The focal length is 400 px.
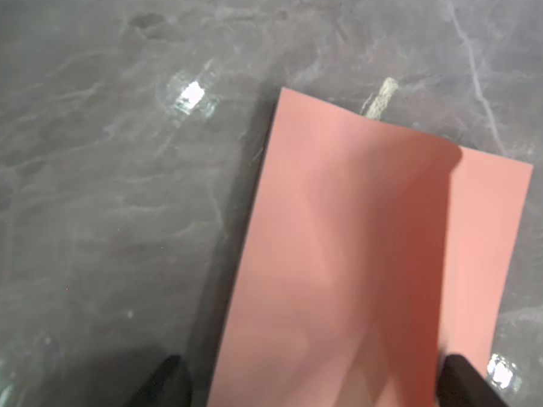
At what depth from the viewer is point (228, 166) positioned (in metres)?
0.109

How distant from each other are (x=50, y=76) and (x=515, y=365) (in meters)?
0.156

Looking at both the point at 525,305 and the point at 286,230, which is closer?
the point at 286,230

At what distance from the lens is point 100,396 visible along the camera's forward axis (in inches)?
4.12

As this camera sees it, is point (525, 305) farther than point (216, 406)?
Yes

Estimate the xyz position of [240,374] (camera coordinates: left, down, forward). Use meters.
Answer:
(0.007, 0.039, 0.108)

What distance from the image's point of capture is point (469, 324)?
12.2 cm

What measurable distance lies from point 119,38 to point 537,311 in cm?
15.0

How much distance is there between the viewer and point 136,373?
10.6 cm

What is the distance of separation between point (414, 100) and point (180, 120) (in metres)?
0.071

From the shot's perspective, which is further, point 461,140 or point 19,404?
point 461,140

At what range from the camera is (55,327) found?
0.102 meters

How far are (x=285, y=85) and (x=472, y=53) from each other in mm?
67

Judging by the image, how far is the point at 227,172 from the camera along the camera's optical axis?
109 millimetres

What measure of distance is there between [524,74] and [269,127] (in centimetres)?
9.5

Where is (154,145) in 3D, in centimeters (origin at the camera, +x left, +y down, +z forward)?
(2.9, -1.4, 10.5)

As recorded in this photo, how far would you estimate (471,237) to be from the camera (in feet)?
0.398

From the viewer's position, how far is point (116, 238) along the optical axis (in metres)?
0.104

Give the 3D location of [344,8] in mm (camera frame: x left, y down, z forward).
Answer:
(-22, -56, 116)

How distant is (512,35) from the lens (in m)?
0.129

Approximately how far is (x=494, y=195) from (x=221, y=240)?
8.8 cm
